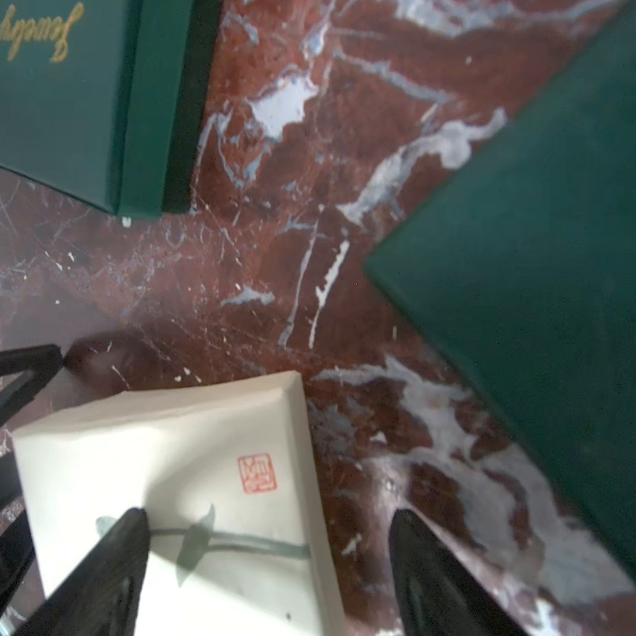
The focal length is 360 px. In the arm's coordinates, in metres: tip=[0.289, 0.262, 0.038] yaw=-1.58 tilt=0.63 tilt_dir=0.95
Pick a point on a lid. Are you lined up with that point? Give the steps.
Lid: pixel (188, 457)
Where the gripper would land if lowered vertically: (267, 524)
Error right in the picture ≈ -0.017 m
Error up in the picture ≈ 0.018 m
Picture right, in the arm's axes = (cos(yaw), sin(yaw)) = (cos(-1.58), sin(-1.58)) = (-0.009, -1.000)
Picture up, in the arm's axes = (-sin(yaw), cos(yaw)) = (1.000, -0.009)
Move = error right × picture right + error up × picture up = -0.017 × (-0.009, -1.000) + 0.018 × (1.000, -0.009) = (0.018, 0.017) m
Goal = tip + move = (0.289, 0.262) + (0.018, 0.017) = (0.307, 0.279) m
Distance to move = √(0.018² + 0.017²) = 0.025 m
Lined up (within 0.02 m)? 0.025 ≥ 0.02, so no
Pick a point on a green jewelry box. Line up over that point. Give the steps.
Green jewelry box: pixel (55, 105)
Where the gripper would land if lowered vertically: (267, 524)
Error right in the picture ≈ -0.070 m
Error up in the picture ≈ 0.109 m
Picture right, in the arm's axes = (cos(yaw), sin(yaw)) = (cos(-1.58), sin(-1.58)) = (-0.009, -1.000)
Picture up, in the arm's axes = (-sin(yaw), cos(yaw)) = (1.000, -0.009)
Move = error right × picture right + error up × picture up = -0.070 × (-0.009, -1.000) + 0.109 × (1.000, -0.009) = (0.110, 0.069) m
Goal = tip + move = (0.289, 0.262) + (0.110, 0.069) = (0.399, 0.331) m
Distance to move = √(0.110² + 0.069²) = 0.130 m
Already lined up (within 0.02 m)? 0.130 ≥ 0.02, so no
